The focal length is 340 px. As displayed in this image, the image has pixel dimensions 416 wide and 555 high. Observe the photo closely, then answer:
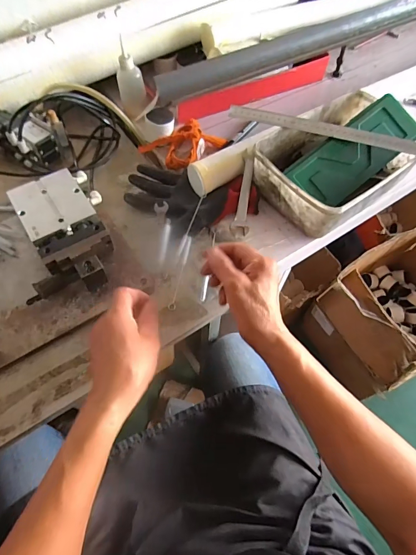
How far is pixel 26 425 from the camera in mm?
401

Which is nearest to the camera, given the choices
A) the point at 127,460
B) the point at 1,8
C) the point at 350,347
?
the point at 127,460

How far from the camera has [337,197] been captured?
1.723 feet

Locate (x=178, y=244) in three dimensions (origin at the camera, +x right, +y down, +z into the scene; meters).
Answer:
(-0.045, -0.050, 0.528)

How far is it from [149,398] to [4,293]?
0.716 m

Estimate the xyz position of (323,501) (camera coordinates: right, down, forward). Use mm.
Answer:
(163, 316, 483)

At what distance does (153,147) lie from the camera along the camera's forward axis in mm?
620

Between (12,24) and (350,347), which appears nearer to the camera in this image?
(12,24)

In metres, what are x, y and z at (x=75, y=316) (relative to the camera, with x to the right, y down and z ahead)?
(-0.177, 0.052, 0.459)

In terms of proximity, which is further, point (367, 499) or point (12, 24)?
point (12, 24)

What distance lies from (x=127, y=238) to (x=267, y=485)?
0.419 meters

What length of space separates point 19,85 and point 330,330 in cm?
97.7

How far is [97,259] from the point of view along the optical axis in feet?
1.508

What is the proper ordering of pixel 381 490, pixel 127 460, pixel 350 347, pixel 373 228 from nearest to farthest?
1. pixel 381 490
2. pixel 127 460
3. pixel 350 347
4. pixel 373 228

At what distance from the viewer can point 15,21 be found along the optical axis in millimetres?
619

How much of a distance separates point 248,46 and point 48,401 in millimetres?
695

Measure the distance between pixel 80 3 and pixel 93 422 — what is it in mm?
753

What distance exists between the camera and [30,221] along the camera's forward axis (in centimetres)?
48.9

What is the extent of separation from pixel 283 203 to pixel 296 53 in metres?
0.369

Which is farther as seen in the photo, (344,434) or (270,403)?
(270,403)

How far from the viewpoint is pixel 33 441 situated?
511 millimetres

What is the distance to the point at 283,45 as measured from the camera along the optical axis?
2.180 ft

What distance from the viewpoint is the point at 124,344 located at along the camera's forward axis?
1.167ft
